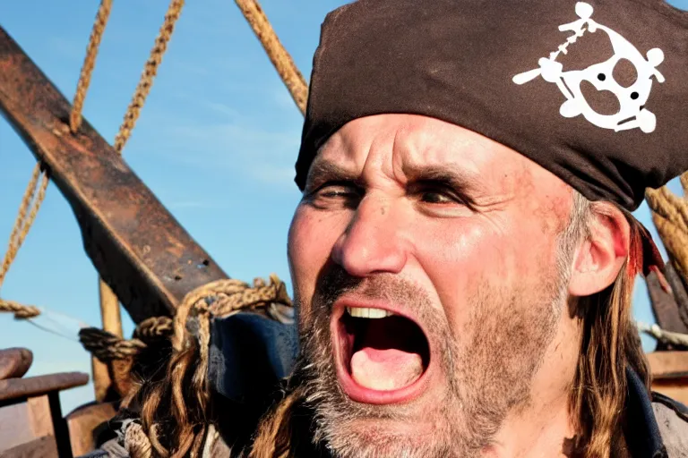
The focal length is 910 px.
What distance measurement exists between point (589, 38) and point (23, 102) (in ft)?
8.37

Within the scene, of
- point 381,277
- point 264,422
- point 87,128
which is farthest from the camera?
point 87,128

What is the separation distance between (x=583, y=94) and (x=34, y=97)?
2562mm

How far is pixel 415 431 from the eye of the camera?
232cm

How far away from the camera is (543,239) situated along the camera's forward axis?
245cm

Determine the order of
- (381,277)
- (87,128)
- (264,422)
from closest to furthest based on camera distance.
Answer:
1. (381,277)
2. (264,422)
3. (87,128)

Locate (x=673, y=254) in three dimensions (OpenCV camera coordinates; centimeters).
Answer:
(130, 10, 361)

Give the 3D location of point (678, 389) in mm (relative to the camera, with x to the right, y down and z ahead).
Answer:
(1432, 688, 3914)

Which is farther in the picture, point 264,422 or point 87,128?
point 87,128

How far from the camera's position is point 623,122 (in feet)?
8.22

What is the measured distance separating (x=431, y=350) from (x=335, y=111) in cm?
72

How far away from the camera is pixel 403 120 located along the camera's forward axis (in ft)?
7.96

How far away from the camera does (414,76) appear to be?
242cm

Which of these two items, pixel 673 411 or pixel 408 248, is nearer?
pixel 408 248

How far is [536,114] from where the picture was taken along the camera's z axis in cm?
242

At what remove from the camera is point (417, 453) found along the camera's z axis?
2311 millimetres

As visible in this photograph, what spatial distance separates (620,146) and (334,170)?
79 cm

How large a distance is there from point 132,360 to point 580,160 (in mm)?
1858

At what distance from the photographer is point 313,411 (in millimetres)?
2580

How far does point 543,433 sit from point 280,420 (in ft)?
2.51

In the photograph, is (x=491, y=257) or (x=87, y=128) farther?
(x=87, y=128)

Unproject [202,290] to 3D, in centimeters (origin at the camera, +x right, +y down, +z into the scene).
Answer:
(-46, 20, 300)

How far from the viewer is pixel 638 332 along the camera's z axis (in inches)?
121
